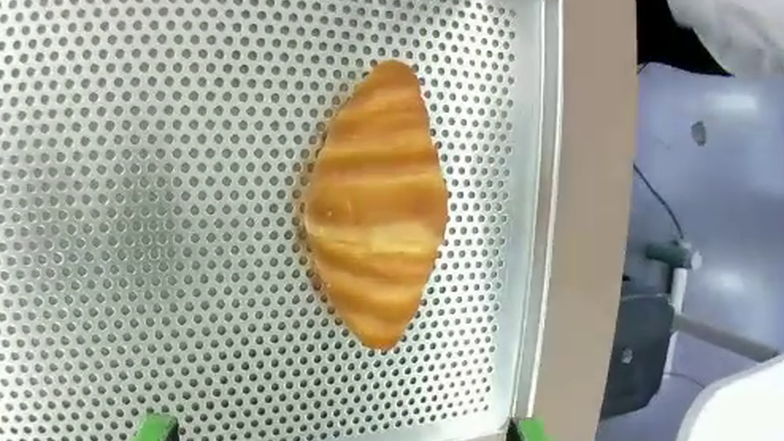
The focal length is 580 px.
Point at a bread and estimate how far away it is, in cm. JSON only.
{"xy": [375, 211], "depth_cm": 26.0}
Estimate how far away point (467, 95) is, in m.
0.316
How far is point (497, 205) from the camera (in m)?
0.339
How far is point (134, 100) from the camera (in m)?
0.256
